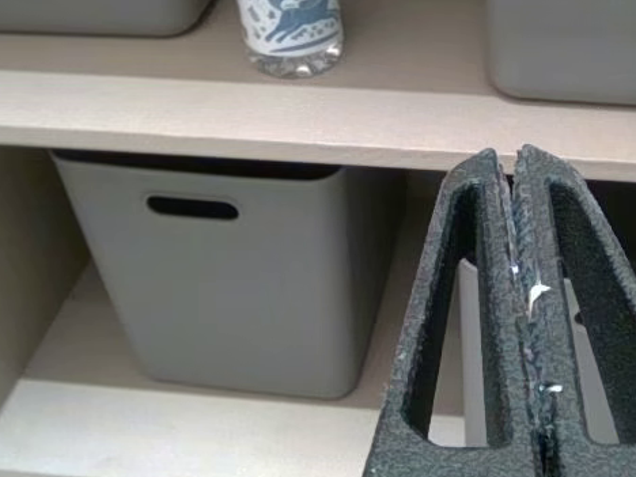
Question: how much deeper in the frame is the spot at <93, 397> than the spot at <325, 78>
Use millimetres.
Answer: 324

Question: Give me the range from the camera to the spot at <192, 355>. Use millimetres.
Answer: 895

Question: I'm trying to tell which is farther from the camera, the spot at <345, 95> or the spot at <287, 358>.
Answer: spot at <287, 358>

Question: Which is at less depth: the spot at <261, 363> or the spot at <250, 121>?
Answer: spot at <250, 121>

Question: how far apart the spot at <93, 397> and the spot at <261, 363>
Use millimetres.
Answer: 185

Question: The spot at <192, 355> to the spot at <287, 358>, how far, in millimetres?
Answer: 99

